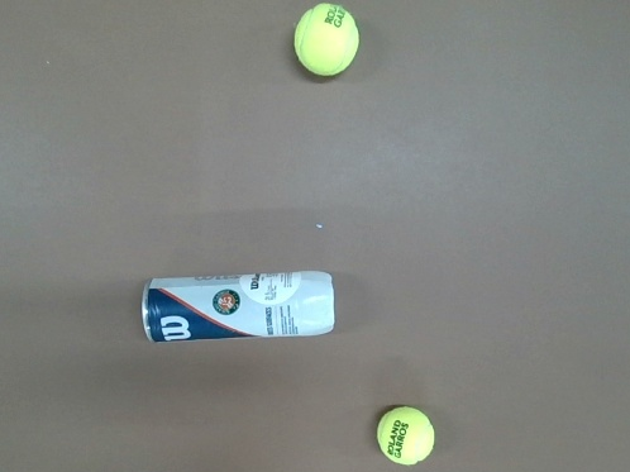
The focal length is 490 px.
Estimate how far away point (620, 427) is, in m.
0.630
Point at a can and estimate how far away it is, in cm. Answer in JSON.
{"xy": [284, 304], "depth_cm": 53.9}
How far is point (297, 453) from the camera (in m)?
0.643
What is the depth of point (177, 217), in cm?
59.1
